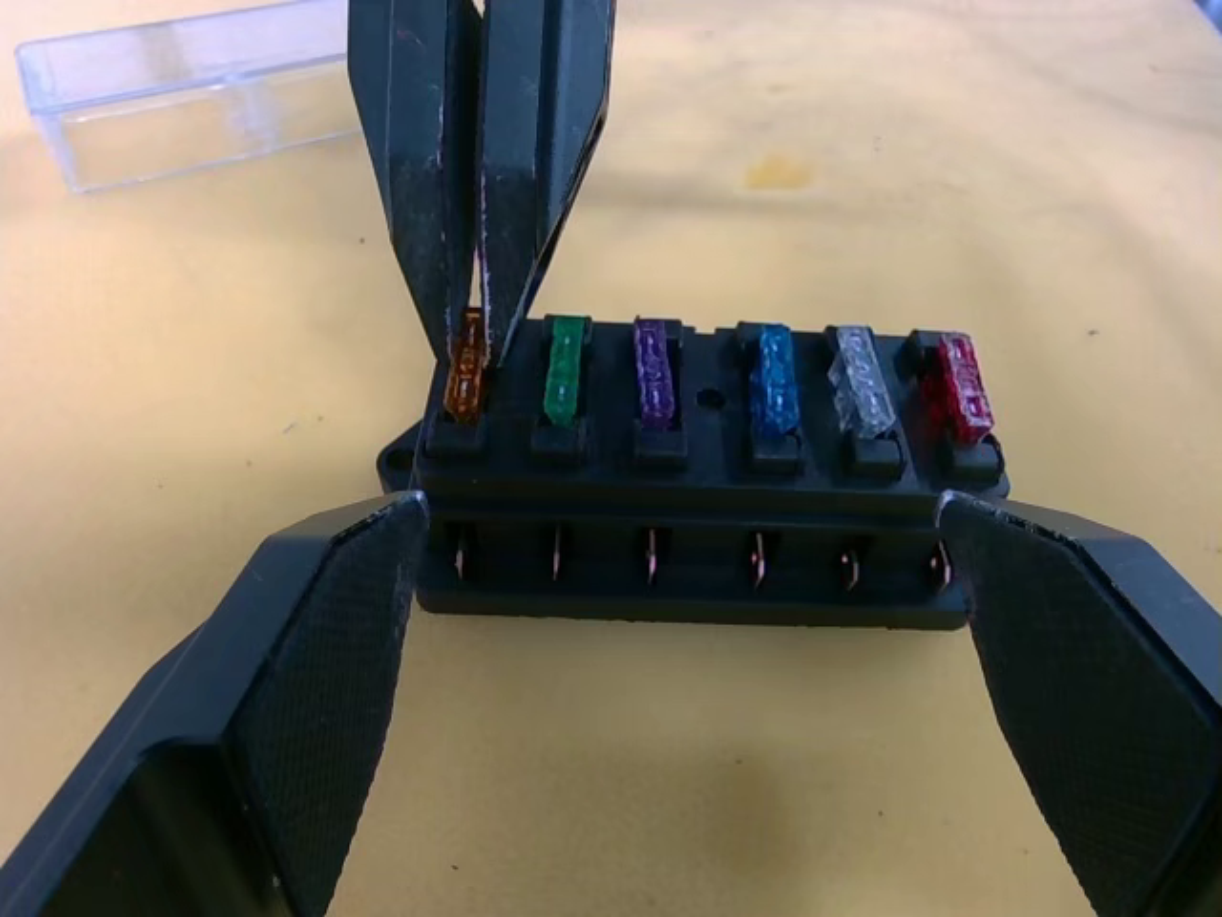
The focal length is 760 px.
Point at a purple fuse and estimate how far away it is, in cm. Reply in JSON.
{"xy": [655, 383], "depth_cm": 11.7}
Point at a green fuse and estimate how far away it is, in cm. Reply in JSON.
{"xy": [566, 329], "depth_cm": 12.3}
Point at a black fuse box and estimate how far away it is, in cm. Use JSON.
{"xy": [600, 516], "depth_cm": 11.7}
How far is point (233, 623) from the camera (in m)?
0.06
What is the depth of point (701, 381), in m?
0.12
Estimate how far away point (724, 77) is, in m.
0.25
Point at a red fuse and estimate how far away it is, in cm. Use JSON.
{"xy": [468, 358], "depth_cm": 11.9}
